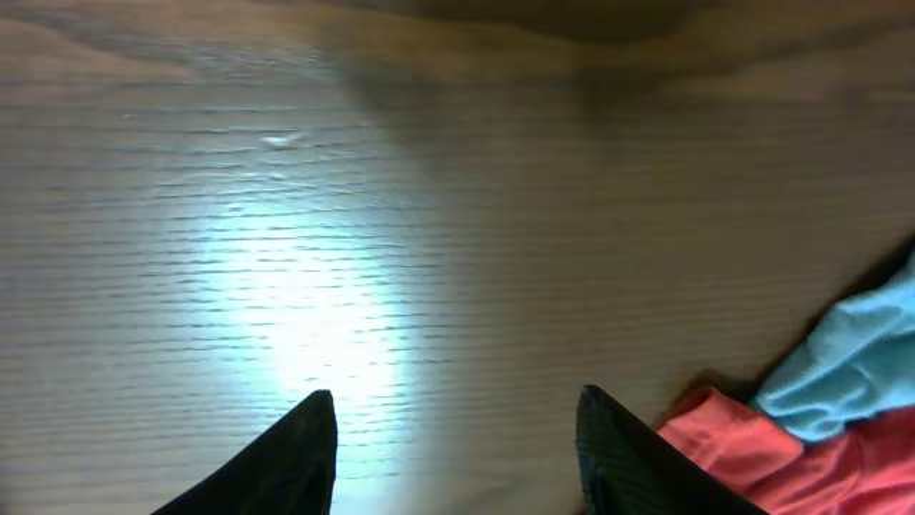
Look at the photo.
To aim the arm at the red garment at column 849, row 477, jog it 7 inches to the right and 4 inches down.
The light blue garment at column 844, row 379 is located 8 inches from the end effector's fingertips.
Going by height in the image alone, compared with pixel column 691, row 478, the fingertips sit higher.
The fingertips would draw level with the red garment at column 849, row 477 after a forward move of 3 inches.
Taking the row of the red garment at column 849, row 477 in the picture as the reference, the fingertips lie above it.
